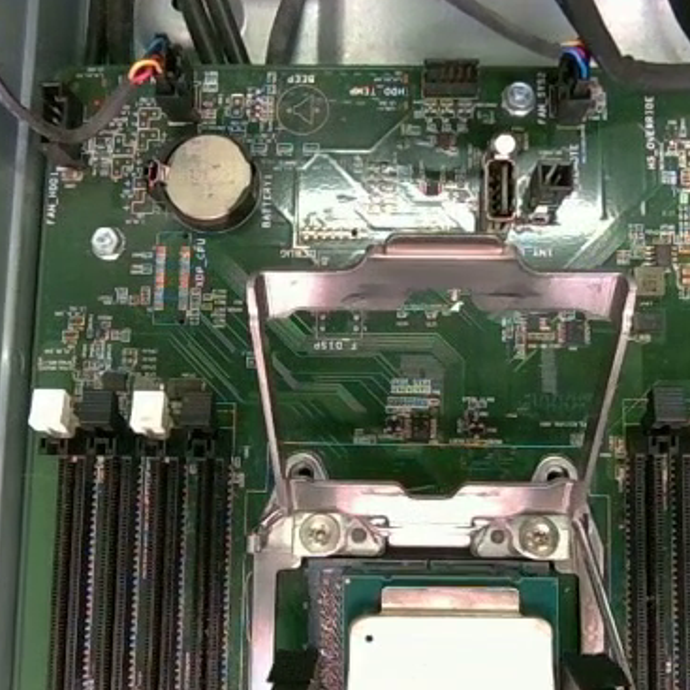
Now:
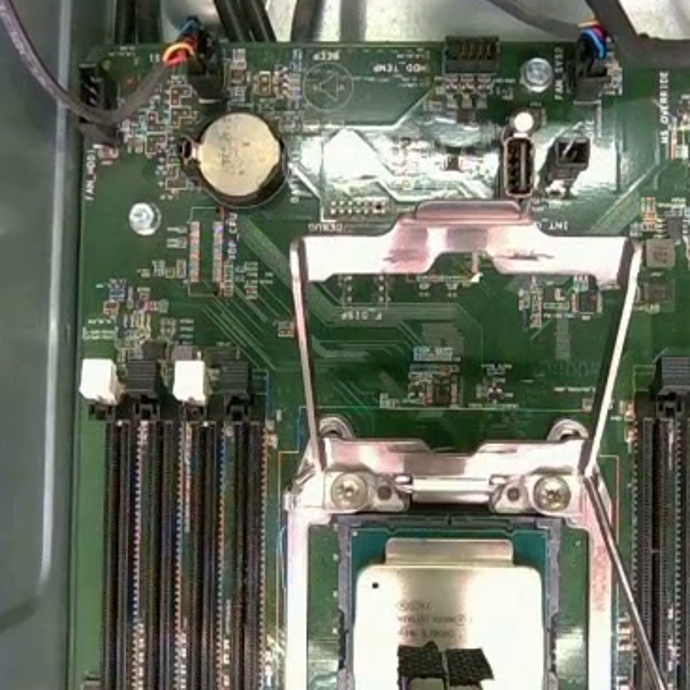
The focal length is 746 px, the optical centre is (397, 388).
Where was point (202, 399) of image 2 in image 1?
[161, 432]
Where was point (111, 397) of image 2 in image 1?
[63, 430]
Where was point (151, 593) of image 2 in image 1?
[103, 645]
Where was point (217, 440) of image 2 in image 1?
[179, 478]
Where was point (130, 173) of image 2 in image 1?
[94, 197]
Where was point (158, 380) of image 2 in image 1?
[115, 412]
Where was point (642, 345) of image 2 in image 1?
[631, 376]
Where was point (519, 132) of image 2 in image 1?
[501, 154]
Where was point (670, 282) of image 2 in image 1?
[660, 312]
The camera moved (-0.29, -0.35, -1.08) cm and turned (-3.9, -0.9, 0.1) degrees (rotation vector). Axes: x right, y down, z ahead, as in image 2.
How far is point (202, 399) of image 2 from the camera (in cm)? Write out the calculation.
Same point in image 1: (161, 432)
Lens distortion: small
Without the rotation = (161, 432) rotated by (3.9, 0.9, -0.1) degrees = (174, 381)
Shift in x = 174 - 202 = -28 px
Pixels from centre = 174 - 397 = -223 px
Depth = (focal length * move right - pixels from centre * move ahead) / shift = (746 * (-0.29) - (-223) * (-1.08)) / (-28) = (-216.34 - 240.84) / (-28) = -457.18 / (-28) = 16.3 cm
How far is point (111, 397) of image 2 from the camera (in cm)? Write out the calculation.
Same point in image 1: (63, 430)
Lens distortion: small
Without the rotation = (63, 430) rotated by (3.9, 0.9, -0.1) degrees = (77, 380)
Shift in x = 77 - 111 = -34 px
Pixels from centre = 77 - 397 = -320 px
Depth = (focal length * move right - pixels from centre * move ahead) / shift = (746 * (-0.29) - (-320) * (-1.08)) / (-34) = (-216.34 - 345.6) / (-34) = -561.94 / (-34) = 16.5 cm
